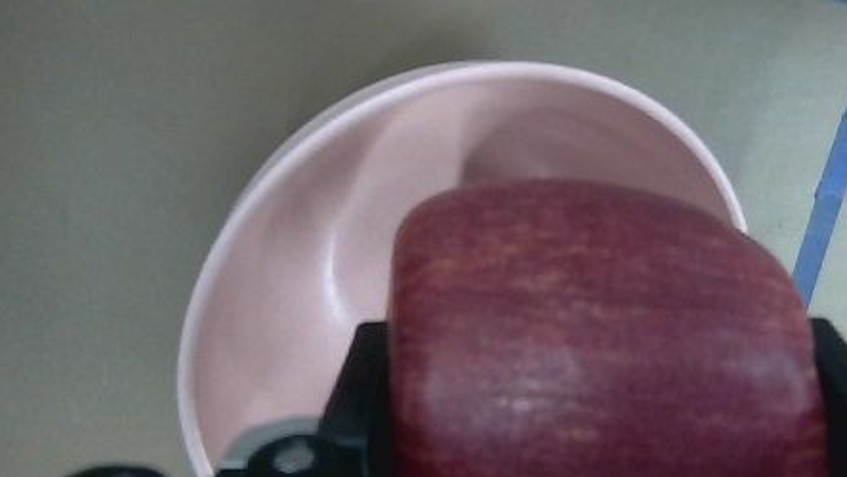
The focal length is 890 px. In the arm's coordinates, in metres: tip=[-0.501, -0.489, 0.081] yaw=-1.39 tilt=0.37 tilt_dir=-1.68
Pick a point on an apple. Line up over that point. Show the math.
Apple: at (609, 401)
Going straight down, the gripper lands at: (592, 366)
Offset right in the image ≈ -0.013 m
Offset up in the image ≈ 0.018 m (measured in the arm's xy plane; from this camera angle, the point appears below the landing spot)
Image right, in the arm's axes = (cos(yaw), sin(yaw)) = (cos(-1.39), sin(-1.39)) = (0.180, -0.984)
Image up, in the arm's axes = (-sin(yaw), cos(yaw)) = (0.984, 0.180)
Move = offset right × image right + offset up × image up = -0.013 × (0.180, -0.984) + 0.018 × (0.984, 0.180) = (0.015, 0.016) m
Goal = tip + move = (-0.501, -0.489) + (0.015, 0.016) = (-0.486, -0.473) m
Distance to move = √(0.015² + 0.016²) = 0.022 m
Already lined up (within 0.02 m)? 0.022 ≥ 0.02, so no
